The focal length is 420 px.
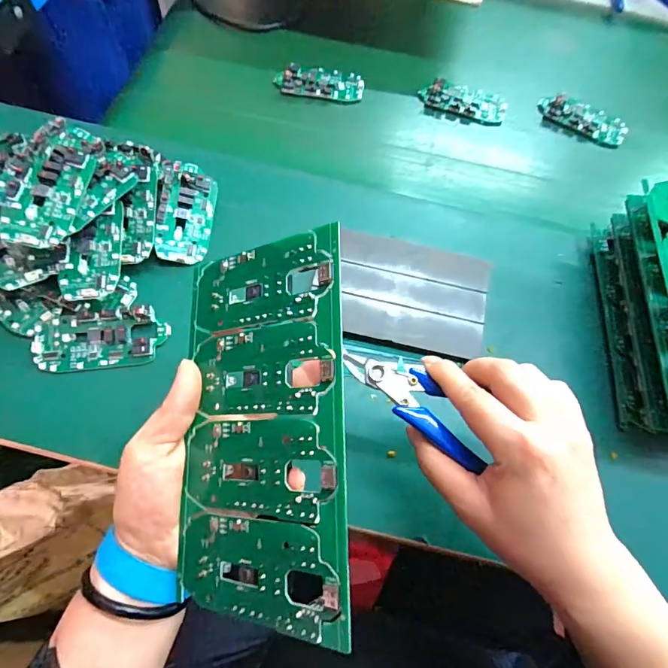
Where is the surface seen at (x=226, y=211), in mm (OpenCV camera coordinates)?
(-100, -115, 394)

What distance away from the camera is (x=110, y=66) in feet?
2.182

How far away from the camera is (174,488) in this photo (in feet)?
0.773

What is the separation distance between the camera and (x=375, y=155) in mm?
443

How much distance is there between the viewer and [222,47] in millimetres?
507

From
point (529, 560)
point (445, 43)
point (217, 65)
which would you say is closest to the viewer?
point (529, 560)

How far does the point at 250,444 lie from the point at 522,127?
0.465m

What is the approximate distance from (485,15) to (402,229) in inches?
15.13

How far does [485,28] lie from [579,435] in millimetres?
561

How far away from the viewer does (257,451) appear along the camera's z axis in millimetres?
217

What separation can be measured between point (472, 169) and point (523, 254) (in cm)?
11.5

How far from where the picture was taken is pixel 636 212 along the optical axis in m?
0.350

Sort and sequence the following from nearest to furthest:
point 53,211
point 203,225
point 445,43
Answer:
point 53,211 < point 203,225 < point 445,43

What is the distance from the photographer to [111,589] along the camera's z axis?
0.767ft

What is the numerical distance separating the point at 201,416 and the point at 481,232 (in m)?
0.309

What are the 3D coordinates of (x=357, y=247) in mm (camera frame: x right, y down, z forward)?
(21, -77, 378)

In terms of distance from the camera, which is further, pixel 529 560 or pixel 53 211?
pixel 53 211

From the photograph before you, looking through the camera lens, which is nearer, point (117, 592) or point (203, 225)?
point (117, 592)

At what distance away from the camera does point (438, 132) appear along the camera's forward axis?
0.461 metres

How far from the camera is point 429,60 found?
0.546m

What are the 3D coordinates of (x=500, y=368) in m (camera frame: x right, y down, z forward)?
(0.095, 0.020, 0.240)

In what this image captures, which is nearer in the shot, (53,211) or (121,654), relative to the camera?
(121,654)

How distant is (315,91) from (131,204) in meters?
0.242
